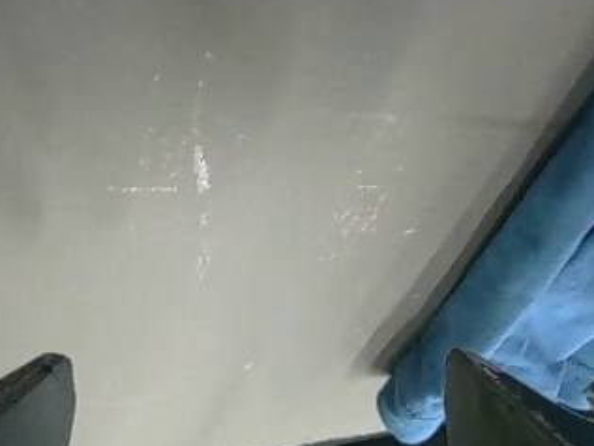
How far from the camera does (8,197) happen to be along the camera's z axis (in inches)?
6.00

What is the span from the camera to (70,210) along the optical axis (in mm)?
162

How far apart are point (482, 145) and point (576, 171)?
2.7 cm

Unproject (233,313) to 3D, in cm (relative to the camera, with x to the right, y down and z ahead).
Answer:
(-1.9, 2.7, 21.8)

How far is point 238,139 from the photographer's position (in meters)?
0.164

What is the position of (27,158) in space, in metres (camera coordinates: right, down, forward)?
(-0.055, -0.013, 0.147)

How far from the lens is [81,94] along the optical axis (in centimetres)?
14.0

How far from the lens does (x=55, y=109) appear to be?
0.140m

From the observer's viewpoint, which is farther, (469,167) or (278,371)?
(278,371)

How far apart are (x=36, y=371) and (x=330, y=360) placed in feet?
0.502

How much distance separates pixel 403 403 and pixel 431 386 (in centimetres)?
1.7

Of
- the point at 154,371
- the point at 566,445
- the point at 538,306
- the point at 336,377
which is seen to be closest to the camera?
the point at 566,445

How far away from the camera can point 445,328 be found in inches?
9.93

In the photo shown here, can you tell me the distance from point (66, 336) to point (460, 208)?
11.8 centimetres

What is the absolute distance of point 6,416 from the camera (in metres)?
0.106

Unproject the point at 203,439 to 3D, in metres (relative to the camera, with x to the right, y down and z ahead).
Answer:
(-0.037, 0.085, 0.280)

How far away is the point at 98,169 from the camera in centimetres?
15.6

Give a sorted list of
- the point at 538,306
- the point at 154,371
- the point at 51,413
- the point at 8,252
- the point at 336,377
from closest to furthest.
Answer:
1. the point at 51,413
2. the point at 8,252
3. the point at 154,371
4. the point at 538,306
5. the point at 336,377

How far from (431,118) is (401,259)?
0.059 meters

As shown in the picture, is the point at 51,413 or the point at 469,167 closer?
the point at 51,413

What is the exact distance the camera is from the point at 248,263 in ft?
0.659

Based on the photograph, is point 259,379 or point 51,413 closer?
point 51,413

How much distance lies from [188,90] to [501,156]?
0.315ft
